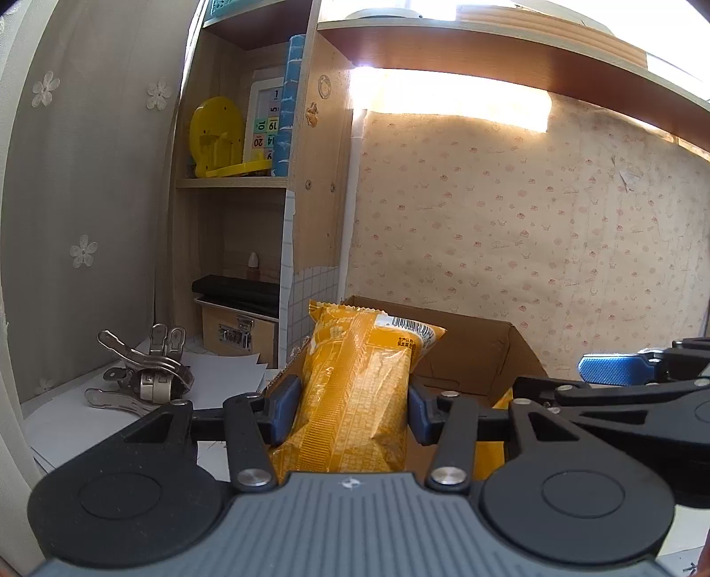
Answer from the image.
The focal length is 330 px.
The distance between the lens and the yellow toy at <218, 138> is 40 cm.
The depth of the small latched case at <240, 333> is 44 cm.
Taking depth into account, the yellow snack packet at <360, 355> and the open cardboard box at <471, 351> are 33 cm apart.
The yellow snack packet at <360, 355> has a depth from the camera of 14 cm.
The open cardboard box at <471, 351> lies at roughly 42 cm from the camera.
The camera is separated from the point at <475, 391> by 43 cm.
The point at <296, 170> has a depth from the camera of 32 cm.
